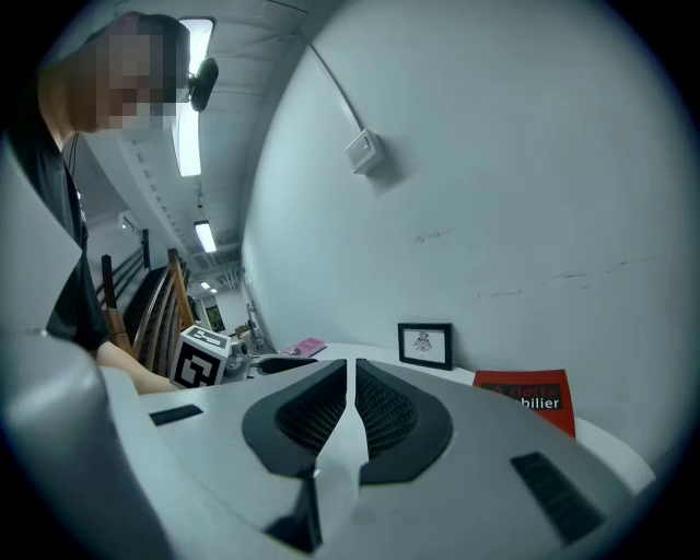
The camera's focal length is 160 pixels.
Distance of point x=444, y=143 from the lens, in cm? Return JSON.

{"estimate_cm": 25.1}

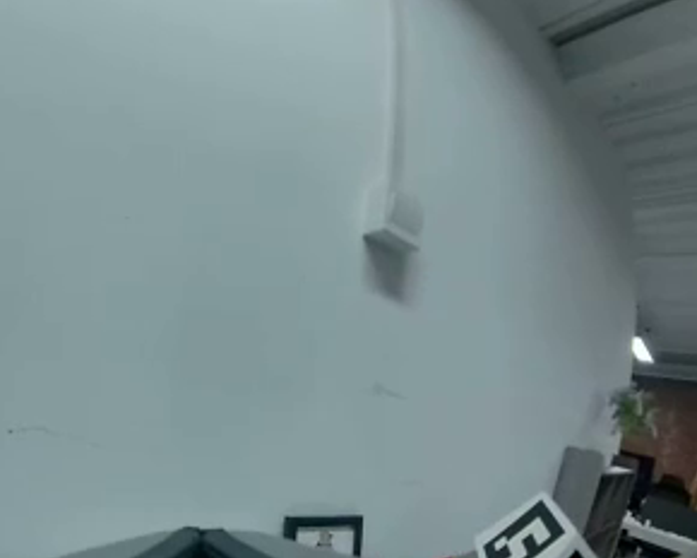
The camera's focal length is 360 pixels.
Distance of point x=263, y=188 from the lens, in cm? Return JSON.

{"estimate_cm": 49.5}

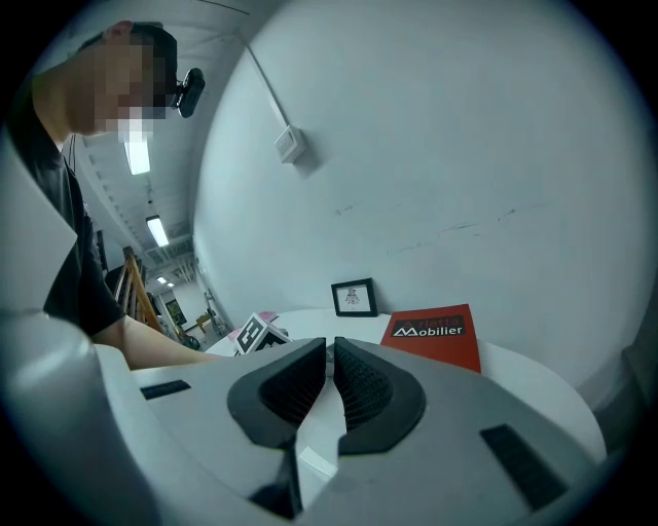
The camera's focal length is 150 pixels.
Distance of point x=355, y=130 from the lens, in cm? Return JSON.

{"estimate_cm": 31.4}

